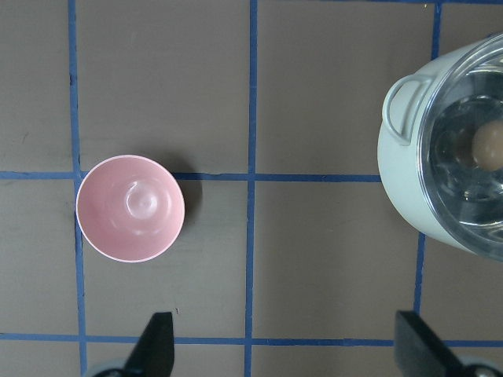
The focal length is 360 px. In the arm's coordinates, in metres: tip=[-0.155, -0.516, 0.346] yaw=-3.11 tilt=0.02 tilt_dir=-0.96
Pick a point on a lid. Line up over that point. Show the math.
Lid: pixel (460, 145)
Where the gripper would land: (265, 208)
Offset right in the image: about 0.246 m
Offset up in the image: about 0.082 m
Image right, in the arm's axes = (cos(yaw), sin(yaw)) = (cos(-3.11), sin(-3.11)) = (-1.000, -0.032)
Image up, in the arm's axes = (-sin(yaw), cos(yaw)) = (0.032, -1.000)
Move = offset right * image right + offset up * image up = 0.246 * (-1.000, -0.032) + 0.082 * (0.032, -1.000) = (-0.243, -0.090) m
Goal = tip + move = (-0.155, -0.516) + (-0.243, -0.090) = (-0.398, -0.606) m
Distance to move = sqrt((-0.243)^2 + (-0.090)^2) = 0.259 m
Lined up before the move (within 0.02 m)? 0.259 >= 0.02, so no
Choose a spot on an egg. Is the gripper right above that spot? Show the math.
Egg: pixel (488, 137)
Where the gripper would land: (265, 208)
Offset right in the image: about 0.264 m
Offset up in the image: about 0.091 m
Image right, in the arm's axes = (cos(yaw), sin(yaw)) = (cos(-3.11), sin(-3.11)) = (-1.000, -0.032)
Image up, in the arm's axes = (-sin(yaw), cos(yaw)) = (0.032, -1.000)
Move = offset right * image right + offset up * image up = 0.264 * (-1.000, -0.032) + 0.091 * (0.032, -1.000) = (-0.261, -0.099) m
Goal = tip + move = (-0.155, -0.516) + (-0.261, -0.099) = (-0.416, -0.615) m
Distance to move = sqrt((-0.261)^2 + (-0.099)^2) = 0.279 m
Lined up (within 0.02 m)? 0.279 >= 0.02, so no
